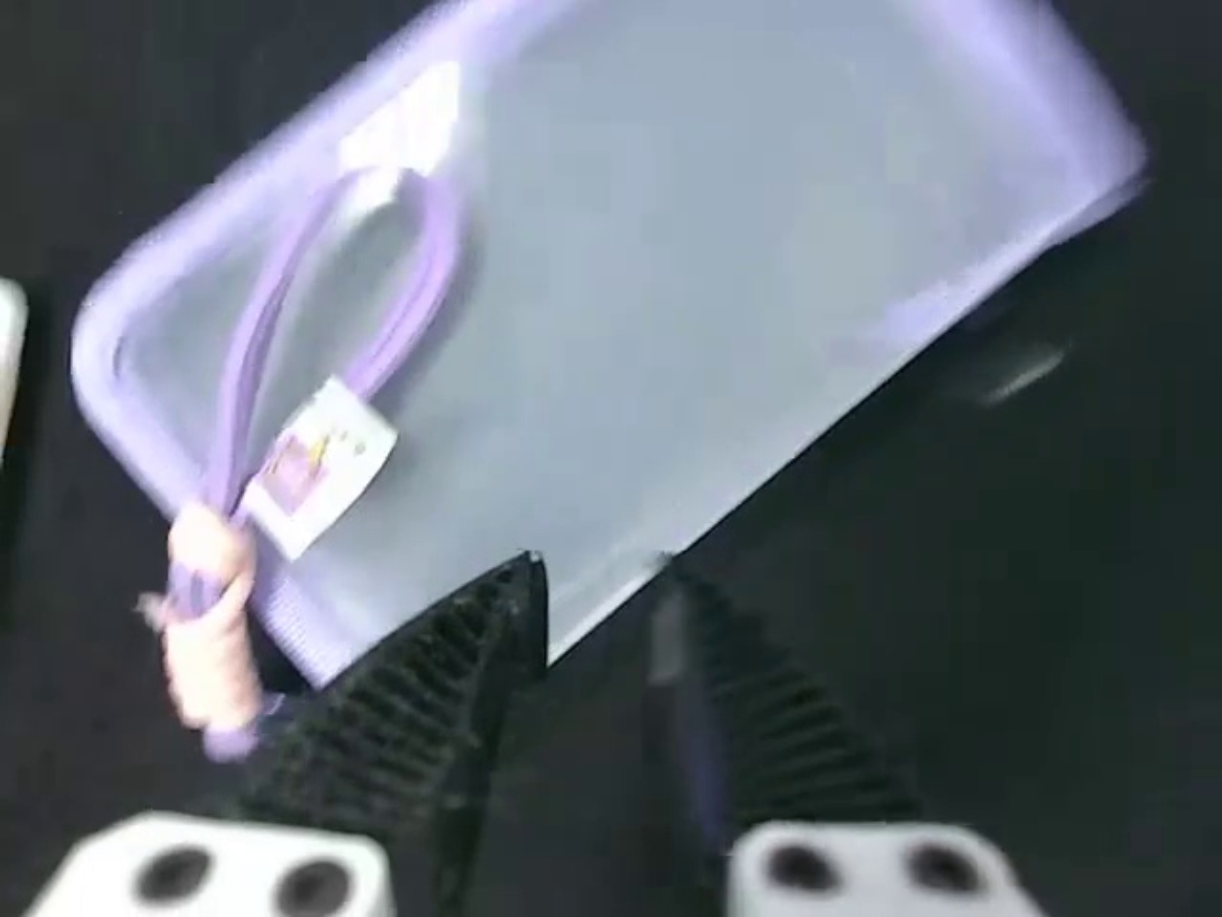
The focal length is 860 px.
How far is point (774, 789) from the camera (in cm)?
8.6
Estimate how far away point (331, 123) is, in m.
0.192
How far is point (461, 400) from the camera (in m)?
0.203
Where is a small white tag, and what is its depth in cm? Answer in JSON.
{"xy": [337, 440], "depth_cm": 19.1}
